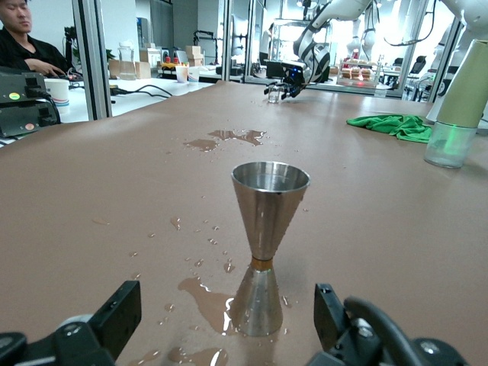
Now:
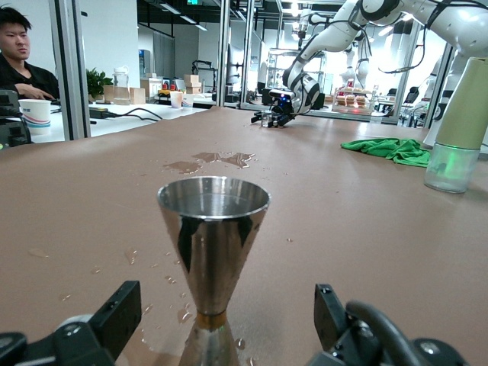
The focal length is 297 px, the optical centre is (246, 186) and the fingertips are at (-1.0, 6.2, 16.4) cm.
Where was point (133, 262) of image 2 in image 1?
[179, 228]
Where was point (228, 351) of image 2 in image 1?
[272, 286]
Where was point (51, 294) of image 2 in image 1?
[122, 253]
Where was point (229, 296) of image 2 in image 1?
[276, 247]
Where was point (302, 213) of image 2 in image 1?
[314, 187]
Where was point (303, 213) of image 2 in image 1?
[315, 186]
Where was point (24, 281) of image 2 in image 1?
[97, 243]
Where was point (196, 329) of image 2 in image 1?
[251, 271]
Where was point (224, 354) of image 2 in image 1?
[270, 289]
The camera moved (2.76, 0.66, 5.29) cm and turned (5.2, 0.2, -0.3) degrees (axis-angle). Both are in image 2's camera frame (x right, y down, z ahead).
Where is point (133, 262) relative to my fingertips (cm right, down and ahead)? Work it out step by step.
Match in image 1: (179, 228)
Lens distortion: small
Corrected for the turn = (179, 228) rotated by (-5.2, -0.2, 0.3) degrees = (176, 256)
Parallax in x = 176 - 133 = 43 px
Pixels from centre = 176 - 246 = -70 px
Depth = (focal length · move right - pixels from centre · move ahead) / parallax = (297 · 2.76 - (-70) · 5.29) / 43 = (819.72 - (-370.3)) / 43 = 1190.02 / 43 = 27.7 cm
Right of the camera ≈ -10.7 cm
Down from the camera ≈ 7.2 cm
From the fingertips = (right, down, depth) - fingertips = (-10.7, 7.2, 27.7) - (-1.0, 6.2, 16.4) = (-9.7, 1.0, 11.3) cm
Between the fingers? no
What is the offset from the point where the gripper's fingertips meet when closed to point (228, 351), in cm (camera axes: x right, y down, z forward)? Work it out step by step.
Match in image 1: (272, 286)
Lens distortion: small
Corrected for the turn = (272, 286) rotated by (-5.2, -0.2, 0.3) degrees = (271, 317)
Parallax in x = 271 - 228 = 43 px
Pixels from centre = 271 - 246 = 25 px
Depth = (focal length · move right - pixels from centre · move ahead) / parallax = (297 · 2.76 - 25 · 5.29) / 43 = (819.72 - 132.25) / 43 = 687.47 / 43 = 16.0 cm
Right of the camera = (x - centre x) · depth / focal length = (228 - 246) · 16.0 / 297 = -1.0 cm
Down from the camera = (y - centre y) · depth / focal length = (351 - 186) · 16.0 / 297 = 8.9 cm
From the fingertips = (right, down, depth) - fingertips = (-1.0, 8.9, 16.0) - (-1.0, 6.2, 16.4) = (0.0, 2.7, -0.4) cm
Between the fingers? no
